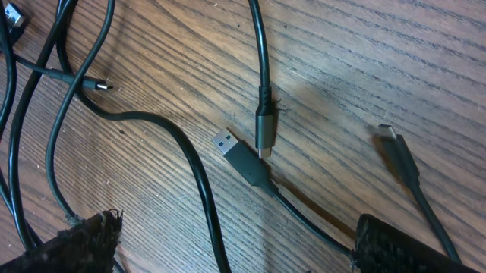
gripper pushed 100 mm where it points... still short of the black usb-a plug at pixel (x=244, y=159)?
Nope
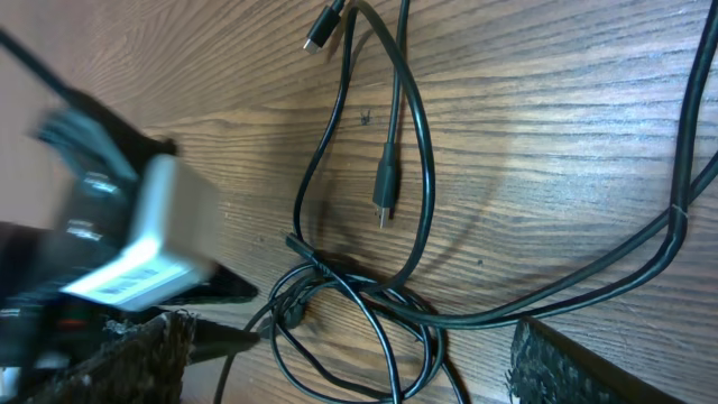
gripper pushed 50 mm where it points... still short of the black usb plug at pixel (x=385, y=185)?
Yep
